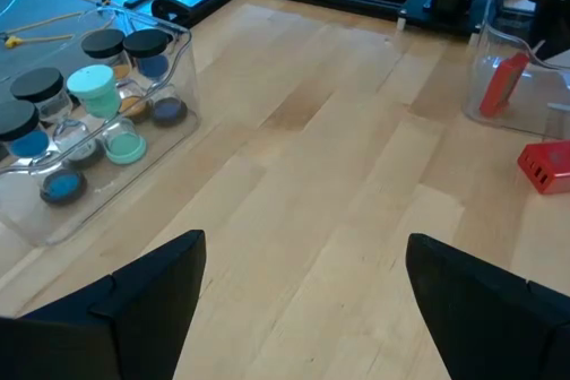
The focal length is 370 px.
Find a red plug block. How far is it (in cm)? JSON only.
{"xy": [564, 166], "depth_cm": 33.1}
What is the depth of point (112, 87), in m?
0.353
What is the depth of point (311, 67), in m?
0.512
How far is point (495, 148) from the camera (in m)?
0.388
